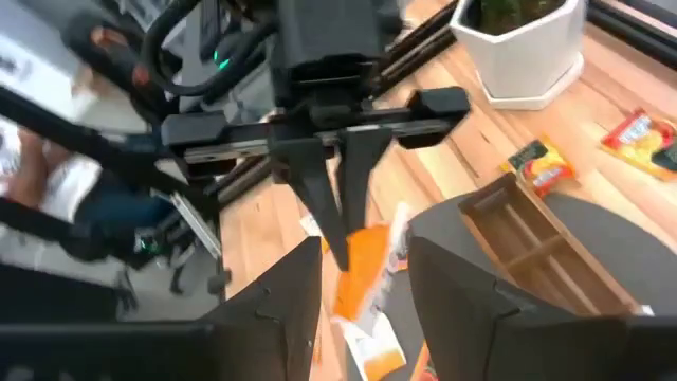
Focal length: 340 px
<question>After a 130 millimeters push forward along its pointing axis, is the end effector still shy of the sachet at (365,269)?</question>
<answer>No.</answer>
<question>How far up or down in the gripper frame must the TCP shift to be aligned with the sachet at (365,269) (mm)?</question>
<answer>down 43</answer>
